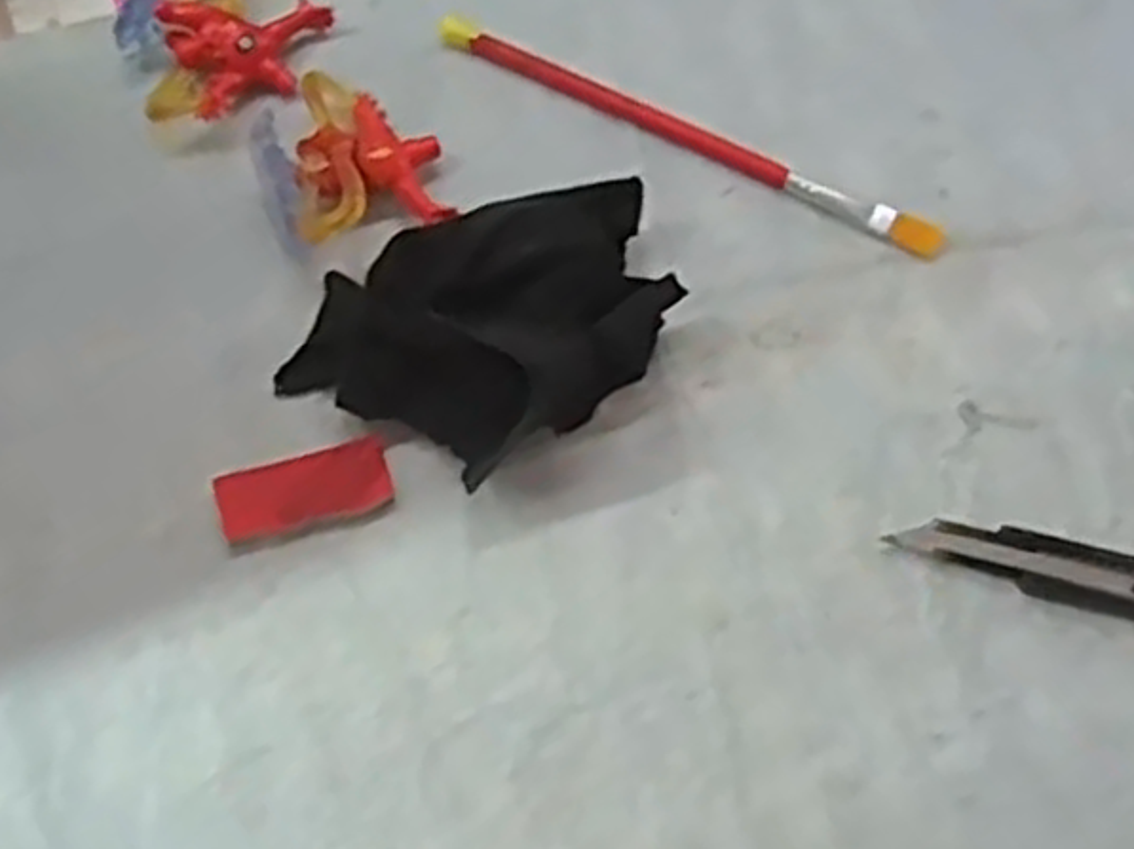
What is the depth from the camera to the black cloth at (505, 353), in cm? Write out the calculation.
Edge pixels: (277, 395), (643, 184)
Real size across the view ≈ 10.8 cm
Size in pixels = √((643 − 277)² + (395 − 184)²) = 422 px
Focal length ≈ 1300 px
Depth = focal length × real size / size in pixels = 1300 × 10.8 / 422 = 33.3 cm
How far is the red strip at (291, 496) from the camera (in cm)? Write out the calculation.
Edge pixels: (217, 513), (388, 468)
Real size across the view ≈ 4.5 cm
Size in pixels = √((388 − 217)² + (513 − 468)²) = 177 px
Depth = focal length × real size / size in pixels = 1300 × 4.5 / 177 = 33.1 cm
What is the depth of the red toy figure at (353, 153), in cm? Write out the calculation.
Edge pixels: (259, 188), (437, 137)
Real size across the view ≈ 5.1 cm
Size in pixels = √((437 − 259)² + (188 − 137)²) = 185 px
Depth = focal length × real size / size in pixels = 1300 × 5.1 / 185 = 35.8 cm
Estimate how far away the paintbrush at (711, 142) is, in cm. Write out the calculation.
Edge pixels: (440, 21), (944, 250)
Real size across the view ≈ 15.8 cm
Size in pixels = √((944 − 440)² + (250 − 21)²) = 554 px
Depth = focal length × real size / size in pixels = 1300 × 15.8 / 554 = 37.1 cm
